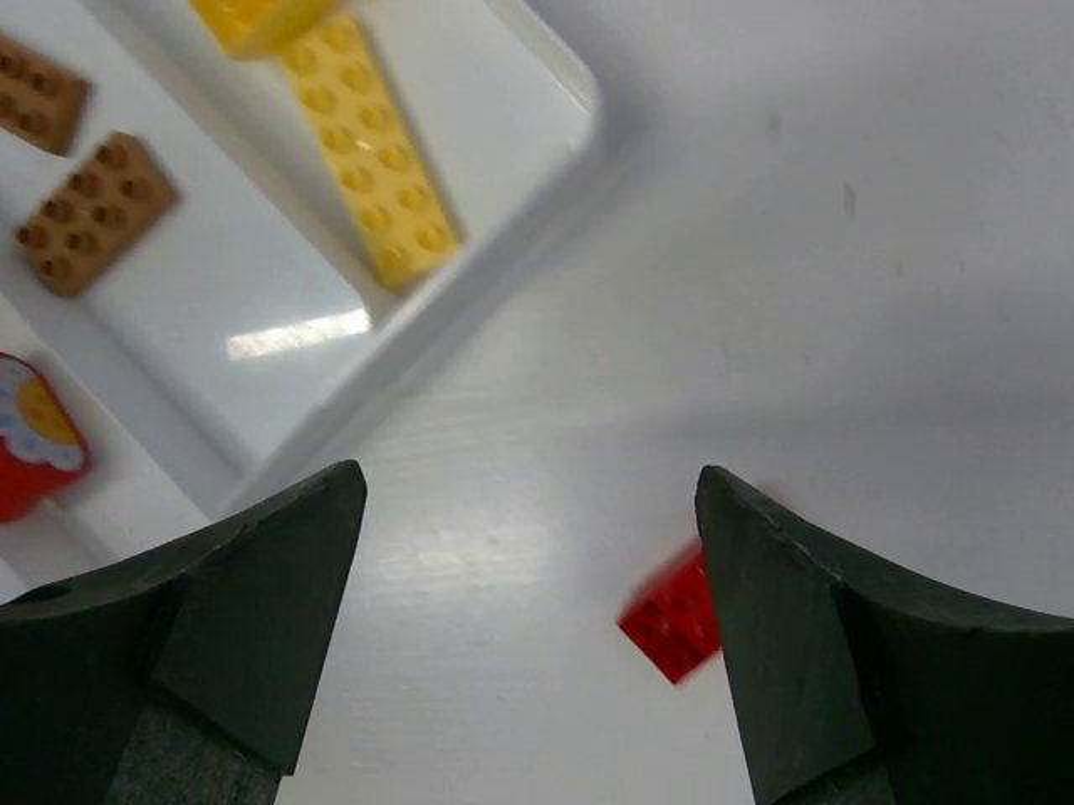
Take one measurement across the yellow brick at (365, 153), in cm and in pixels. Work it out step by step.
Physical span: about 3.2 cm
Edges: (329, 170), (409, 134)
Apparent span = sqrt((409 - 329)^2 + (170 - 134)^2) = 88 px
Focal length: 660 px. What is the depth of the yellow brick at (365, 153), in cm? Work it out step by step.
Distance = focal length * physical span / apparent span = 660 * 3.2 / 88 = 24.0 cm
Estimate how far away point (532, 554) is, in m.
0.26
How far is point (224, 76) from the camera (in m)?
0.25
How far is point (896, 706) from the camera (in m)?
0.06
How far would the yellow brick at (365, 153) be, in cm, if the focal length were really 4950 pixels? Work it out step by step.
Distance = focal length * physical span / apparent span = 4950 * 3.2 / 88 = 180.0 cm
